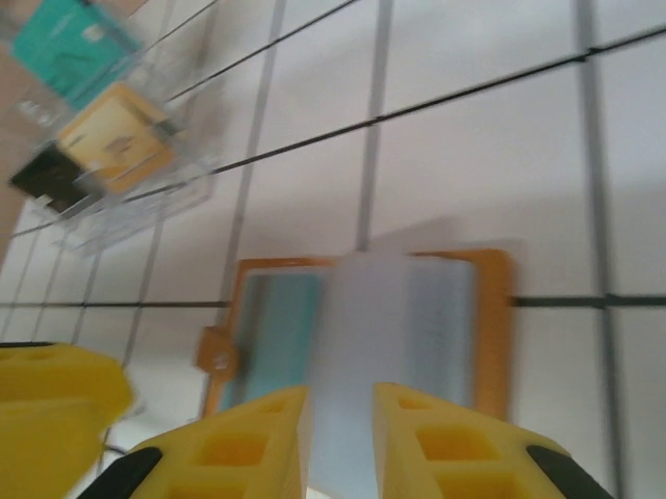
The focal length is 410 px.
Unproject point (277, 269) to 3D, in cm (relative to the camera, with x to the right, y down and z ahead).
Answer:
(-3.0, 0.9, 22.3)

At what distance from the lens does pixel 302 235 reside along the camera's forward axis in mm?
229

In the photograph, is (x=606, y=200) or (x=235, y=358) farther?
(x=235, y=358)

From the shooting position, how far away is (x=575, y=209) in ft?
0.486

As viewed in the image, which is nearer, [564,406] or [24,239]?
[564,406]

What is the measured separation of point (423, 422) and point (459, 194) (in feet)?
0.417

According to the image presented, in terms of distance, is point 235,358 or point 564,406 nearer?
point 564,406

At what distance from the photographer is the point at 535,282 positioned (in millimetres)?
149

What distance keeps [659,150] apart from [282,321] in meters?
0.167

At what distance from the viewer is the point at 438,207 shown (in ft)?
0.599

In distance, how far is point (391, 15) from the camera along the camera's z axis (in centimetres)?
23.8

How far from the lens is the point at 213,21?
38.5 cm

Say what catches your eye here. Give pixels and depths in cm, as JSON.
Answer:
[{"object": "card holder", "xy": [442, 312], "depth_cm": 15.6}, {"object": "teal card", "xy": [276, 322], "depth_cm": 20.9}]

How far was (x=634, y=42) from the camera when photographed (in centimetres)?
15.3

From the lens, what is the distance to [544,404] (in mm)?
136

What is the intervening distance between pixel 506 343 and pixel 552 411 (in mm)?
25

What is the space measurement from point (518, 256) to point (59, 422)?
15.1 cm

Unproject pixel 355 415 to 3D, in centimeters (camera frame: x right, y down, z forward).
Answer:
(0.9, 6.4, 16.4)
